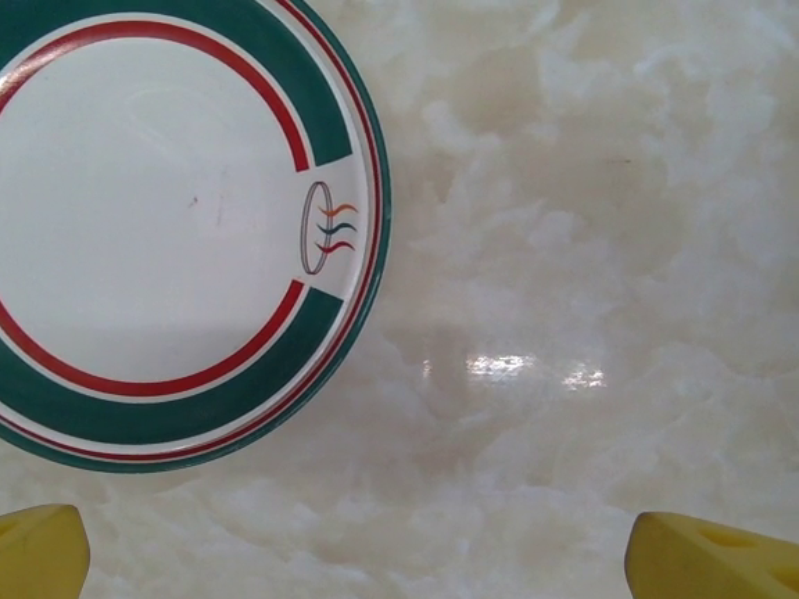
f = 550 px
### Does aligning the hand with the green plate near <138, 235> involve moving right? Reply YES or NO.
NO.

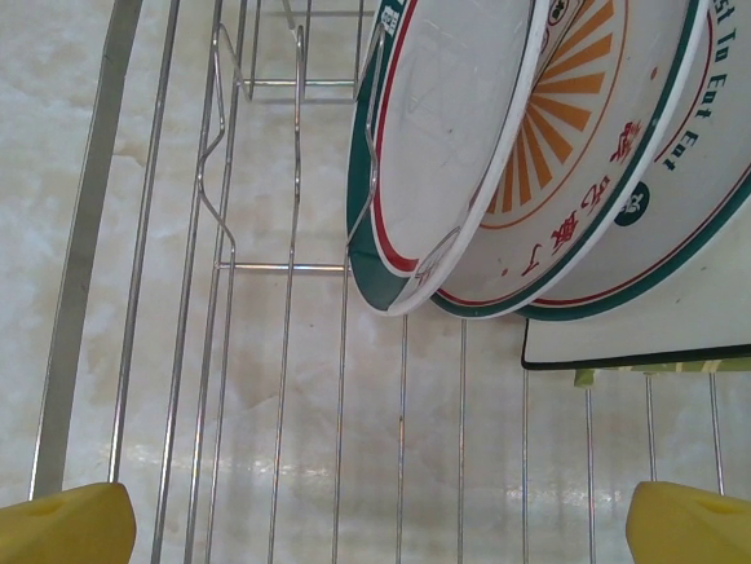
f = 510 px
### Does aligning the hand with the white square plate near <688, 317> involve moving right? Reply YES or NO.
YES.

